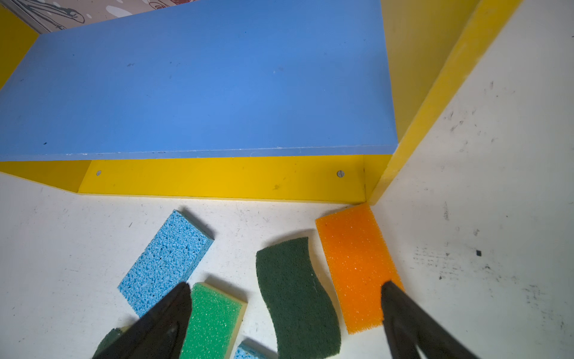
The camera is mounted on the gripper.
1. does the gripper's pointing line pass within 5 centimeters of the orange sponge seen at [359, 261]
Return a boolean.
False
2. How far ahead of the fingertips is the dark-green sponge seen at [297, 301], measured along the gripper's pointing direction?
7.5 centimeters
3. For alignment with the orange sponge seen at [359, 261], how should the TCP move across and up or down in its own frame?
Right by 8.4 centimeters, down by 9.1 centimeters
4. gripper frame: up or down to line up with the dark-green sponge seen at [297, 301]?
Down
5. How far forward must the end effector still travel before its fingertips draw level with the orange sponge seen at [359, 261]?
9.7 centimeters
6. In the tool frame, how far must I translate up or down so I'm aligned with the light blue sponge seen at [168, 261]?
Down by 13.3 centimeters
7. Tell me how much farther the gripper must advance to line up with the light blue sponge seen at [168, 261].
13.6 centimeters
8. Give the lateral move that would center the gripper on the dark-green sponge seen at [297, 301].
Right by 1.4 centimeters
